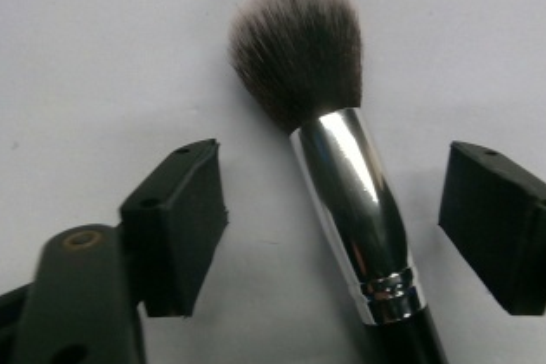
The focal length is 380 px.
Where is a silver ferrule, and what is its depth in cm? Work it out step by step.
Location: (338, 158)
Opposite edges: (322, 116), (399, 320)
Size in the image = √((399 - 322)² + (320 - 116)²) = 218 px
Actual size ≈ 5.0 cm
Distance from the camera = focal length × actual size / size in the image = 380 × 5.0 / 218 = 8.7 cm
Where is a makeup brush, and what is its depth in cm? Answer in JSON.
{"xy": [295, 32], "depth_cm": 8.4}
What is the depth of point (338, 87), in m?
0.088
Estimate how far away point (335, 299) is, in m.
0.102
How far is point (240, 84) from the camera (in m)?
0.106
